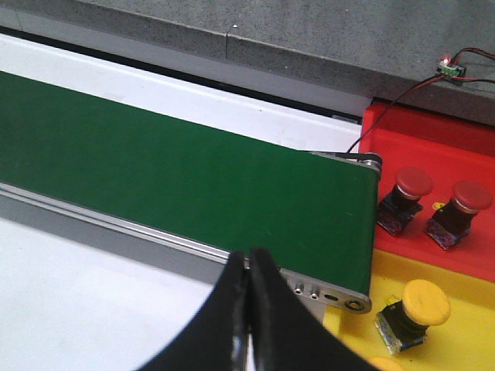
the yellow button at (427, 304) sideways correction ... 13.9cm to the right
gap fingertips the yellow tray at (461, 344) ... 33.6cm
the yellow button at (427, 304) observed depth ... 30.2cm
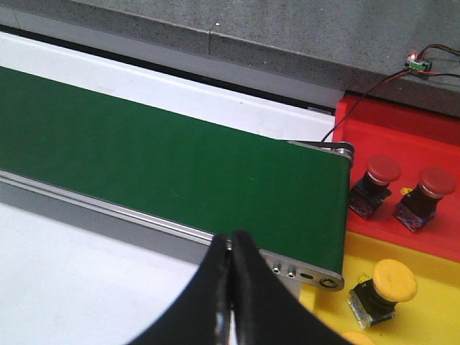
the yellow button at (395, 283) sideways correction ... 13.8cm to the right
gap fingertips the yellow tray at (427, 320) ... 33.6cm
the yellow button at (395, 283) observed depth ... 30.2cm
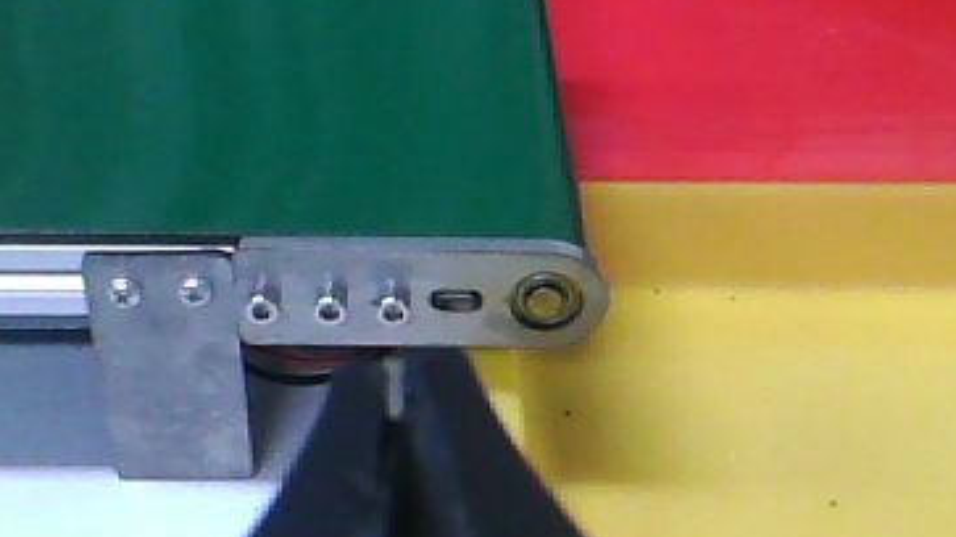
the red tray at (775, 14) sideways correction ... 14.6cm to the right
gap fingertips the yellow tray at (899, 438) ... 24.7cm
the red tray at (775, 14) observed depth ... 51.3cm
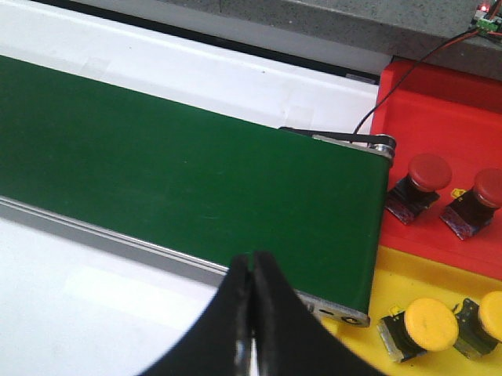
the red tray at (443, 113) sideways correction ... 23.5cm to the right
gap fingertips the yellow button at (431, 324) ... 22.2cm
the red tray observed depth ... 48.0cm
